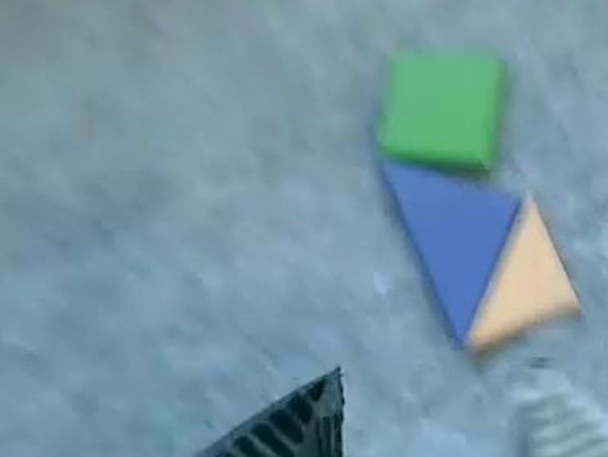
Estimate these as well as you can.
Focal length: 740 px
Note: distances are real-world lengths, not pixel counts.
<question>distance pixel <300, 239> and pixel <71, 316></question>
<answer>83 millimeters.</answer>
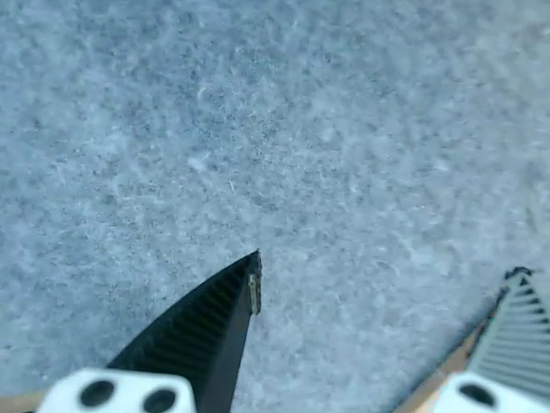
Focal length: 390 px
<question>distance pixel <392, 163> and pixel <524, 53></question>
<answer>66 millimeters.</answer>
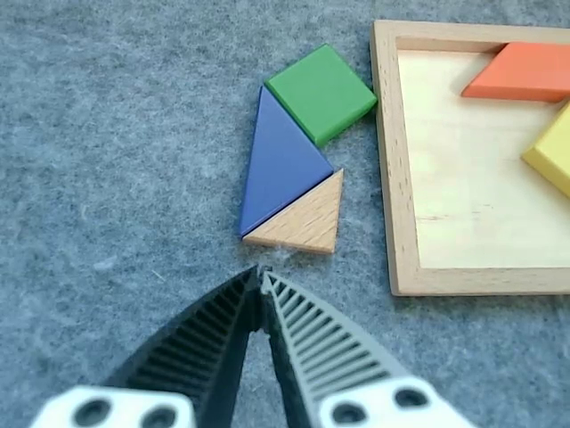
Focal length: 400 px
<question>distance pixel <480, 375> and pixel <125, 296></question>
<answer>131 millimeters.</answer>
